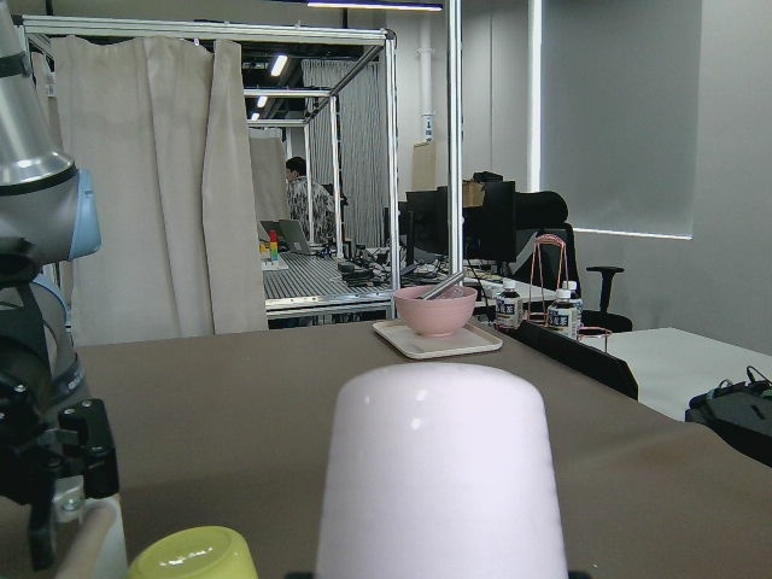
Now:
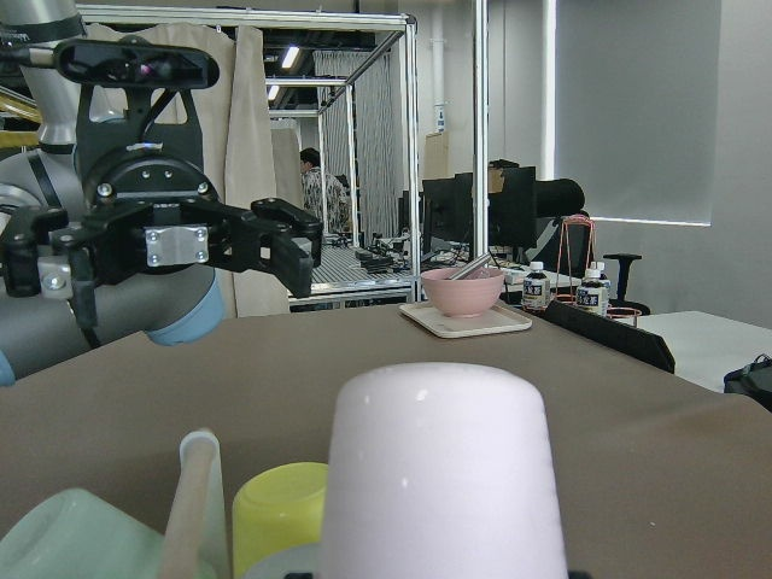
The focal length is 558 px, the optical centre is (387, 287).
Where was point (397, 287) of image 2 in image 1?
[378, 301]
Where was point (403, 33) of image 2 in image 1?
[383, 47]
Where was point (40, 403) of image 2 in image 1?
hidden
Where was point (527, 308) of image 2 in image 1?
[500, 326]
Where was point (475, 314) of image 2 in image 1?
[447, 333]
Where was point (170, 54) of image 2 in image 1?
moved
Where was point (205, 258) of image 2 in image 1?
moved
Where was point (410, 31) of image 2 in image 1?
[390, 46]
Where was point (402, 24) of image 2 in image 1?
[381, 39]
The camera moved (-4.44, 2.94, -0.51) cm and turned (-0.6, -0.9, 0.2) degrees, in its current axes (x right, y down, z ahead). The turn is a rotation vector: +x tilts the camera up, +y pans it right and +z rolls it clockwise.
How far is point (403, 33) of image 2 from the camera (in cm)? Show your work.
Same point in image 1: (383, 47)
Lens distortion: small
Corrected for the turn = (383, 47) rotated by (0.6, 0.9, -0.2) degrees = (391, 40)
Shift in x = 391 - 403 = -12 px
Pixels from centre = 391 - 387 = 4 px
Depth = (focal length · move right - pixels from centre · move ahead) / shift = (558 · (-4.44) - 4 · (-0.51)) / (-12) = (-2477.52 - (-2.04)) / (-12) = -2475.48 / (-12) = 206.3 cm
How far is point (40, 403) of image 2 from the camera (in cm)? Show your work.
Same point in image 1: hidden, so can't triangulate
Depth by eye ≈ 85.0 cm
